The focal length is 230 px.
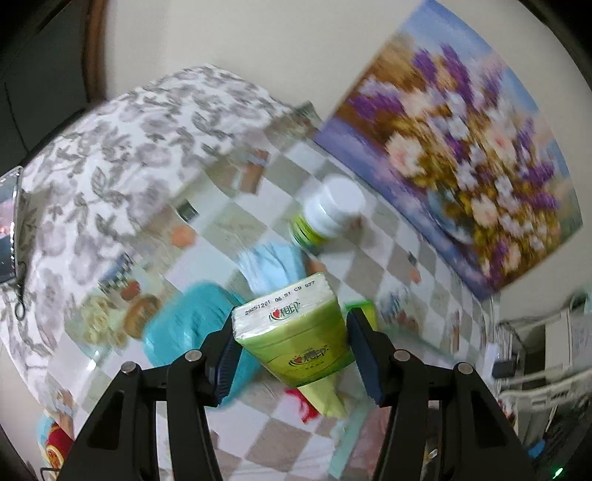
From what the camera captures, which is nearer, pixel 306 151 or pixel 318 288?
pixel 318 288

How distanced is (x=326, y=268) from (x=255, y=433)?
234 millimetres

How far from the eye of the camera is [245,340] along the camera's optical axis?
3.49 inches

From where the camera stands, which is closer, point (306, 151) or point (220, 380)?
point (220, 380)

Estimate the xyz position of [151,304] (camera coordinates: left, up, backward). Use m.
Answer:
(0.155, -0.055, -0.206)

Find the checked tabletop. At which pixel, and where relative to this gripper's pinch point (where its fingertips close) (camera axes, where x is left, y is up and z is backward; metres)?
[389,241], offset (-0.168, 0.058, -0.249)

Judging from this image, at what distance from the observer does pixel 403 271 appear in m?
0.367

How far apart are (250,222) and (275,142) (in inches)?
6.62

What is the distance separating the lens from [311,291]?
0.310 ft

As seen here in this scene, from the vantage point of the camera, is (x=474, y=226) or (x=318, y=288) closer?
(x=318, y=288)

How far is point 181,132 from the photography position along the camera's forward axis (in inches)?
11.90

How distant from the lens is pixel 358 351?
9.4 centimetres

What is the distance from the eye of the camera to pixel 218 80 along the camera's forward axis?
0.390 meters

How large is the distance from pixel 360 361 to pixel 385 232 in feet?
1.098

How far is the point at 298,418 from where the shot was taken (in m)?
0.218

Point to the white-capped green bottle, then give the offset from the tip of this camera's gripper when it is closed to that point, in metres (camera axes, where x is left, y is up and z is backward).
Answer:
(329, 215), offset (-0.037, 0.075, -0.102)

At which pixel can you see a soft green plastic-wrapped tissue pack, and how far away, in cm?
[296,333], 9.1 cm

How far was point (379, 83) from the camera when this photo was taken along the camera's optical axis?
0.940 feet

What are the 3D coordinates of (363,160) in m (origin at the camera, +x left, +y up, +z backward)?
(-0.131, 0.177, -0.392)

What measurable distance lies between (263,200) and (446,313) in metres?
0.411
